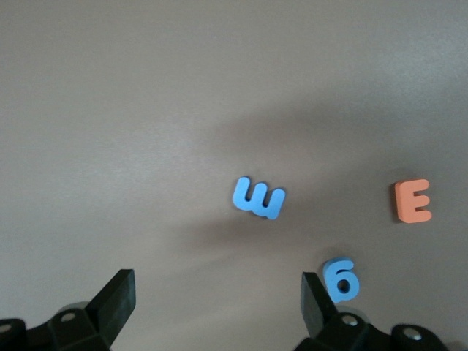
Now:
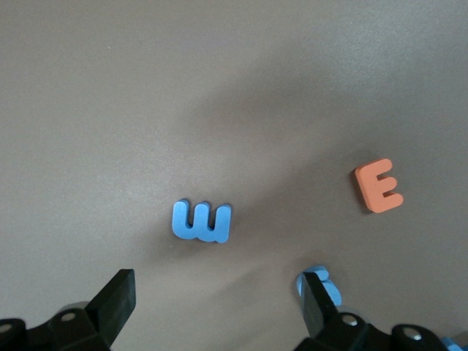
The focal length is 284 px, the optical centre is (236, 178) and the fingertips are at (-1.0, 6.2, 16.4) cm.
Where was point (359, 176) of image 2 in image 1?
[398, 189]
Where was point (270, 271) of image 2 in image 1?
[303, 253]
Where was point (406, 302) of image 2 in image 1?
[413, 304]
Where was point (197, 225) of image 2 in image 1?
[254, 200]
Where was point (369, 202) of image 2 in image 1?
[402, 213]
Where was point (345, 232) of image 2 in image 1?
[375, 234]
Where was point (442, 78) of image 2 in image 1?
out of view
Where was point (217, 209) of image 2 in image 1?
[274, 190]
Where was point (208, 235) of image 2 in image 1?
[261, 210]
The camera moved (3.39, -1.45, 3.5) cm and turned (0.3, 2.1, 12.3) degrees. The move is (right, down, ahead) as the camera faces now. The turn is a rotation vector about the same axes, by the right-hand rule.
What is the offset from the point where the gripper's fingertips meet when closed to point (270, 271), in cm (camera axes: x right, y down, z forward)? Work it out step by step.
Match in image 1: (303, 253)
Lens distortion: small
Corrected for the turn = (303, 253) rotated by (-0.3, -2.1, -12.3) degrees = (307, 239)
Shift in x = 307 − 270 = 37 px
Pixels from centre = 307 − 236 = 71 px
Depth = (focal length × move right − pixels from centre × move ahead) ÷ shift = (284 × 3.39 − 71 × 3.5) ÷ 37 = (962.76 − 248.5) ÷ 37 = 714.26 ÷ 37 = 19.3 cm
Right of the camera = (x − centre x) × depth ÷ focal length = (270 − 236) × 19.3 ÷ 284 = 2.3 cm
Down from the camera = (y − centre y) × depth ÷ focal length = (271 − 178) × 19.3 ÷ 284 = 6.3 cm
Offset = (right, down, depth) − fingertips = (2.3, 6.3, 19.3) − (-1.0, 6.2, 16.4) = (3.3, 0.1, 2.9) cm
Between the fingers? no
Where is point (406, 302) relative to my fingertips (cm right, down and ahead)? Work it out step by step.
Match in image 1: (413, 304)
Lens distortion: small
Corrected for the turn = (413, 304) rotated by (-0.3, -2.1, -12.3) degrees = (421, 264)
Shift in y = 264 − 302 = -38 px
Pixels from centre = 264 − 178 = 86 px
Depth = (focal length × move down − pixels from centre × move ahead) ÷ shift = (284 × (-1.45) − 86 × 3.5) ÷ (-38) = (-411.8 − 301) ÷ (-38) = -712.8 ÷ (-38) = 18.8 cm
Right of the camera ≈ 11.4 cm
Down from the camera ≈ 8.3 cm
Offset = (right, down, depth) − fingertips = (11.4, 8.3, 18.8) − (-1.0, 6.2, 16.4) = (12.4, 2.1, 2.4) cm
Between the fingers? no
